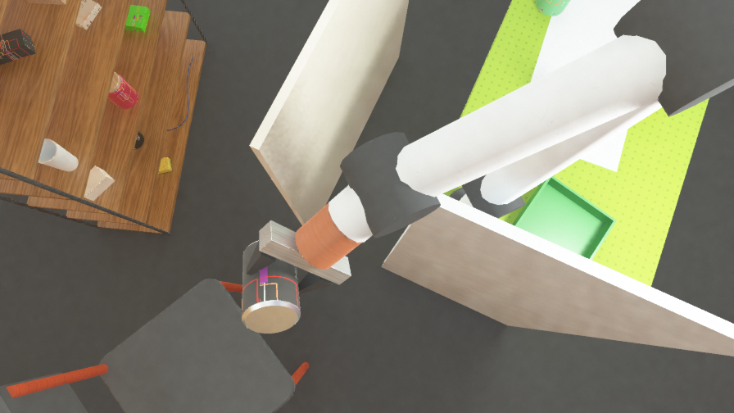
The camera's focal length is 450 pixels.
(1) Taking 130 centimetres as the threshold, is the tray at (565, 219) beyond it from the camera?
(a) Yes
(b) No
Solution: b
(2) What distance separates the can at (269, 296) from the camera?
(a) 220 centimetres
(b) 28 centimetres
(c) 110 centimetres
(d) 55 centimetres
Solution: d
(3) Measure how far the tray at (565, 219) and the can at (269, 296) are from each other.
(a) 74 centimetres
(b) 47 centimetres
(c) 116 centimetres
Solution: a
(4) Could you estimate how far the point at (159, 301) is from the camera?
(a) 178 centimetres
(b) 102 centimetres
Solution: a
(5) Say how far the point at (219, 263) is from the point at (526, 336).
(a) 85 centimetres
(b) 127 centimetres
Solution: b
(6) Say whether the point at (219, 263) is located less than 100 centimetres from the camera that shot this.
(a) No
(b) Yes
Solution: a
